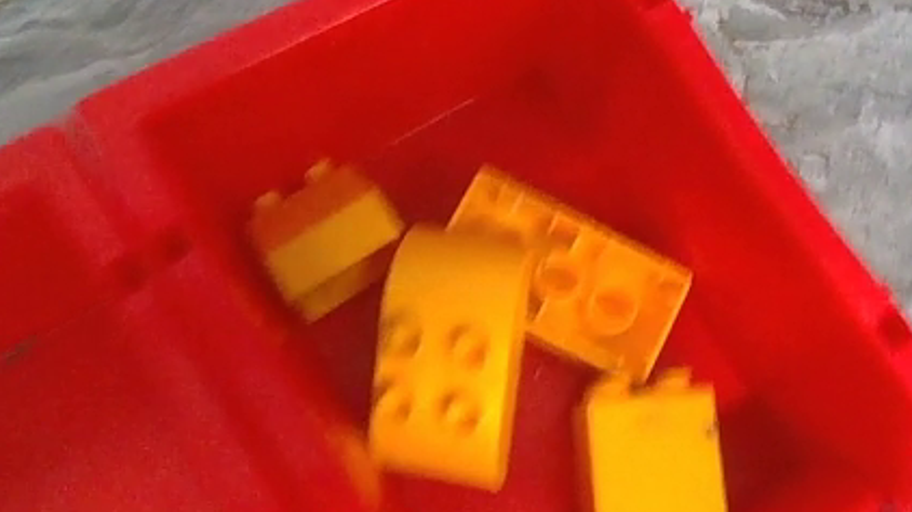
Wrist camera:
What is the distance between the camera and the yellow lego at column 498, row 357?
about 19.8 cm
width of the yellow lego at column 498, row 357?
about 3.3 cm
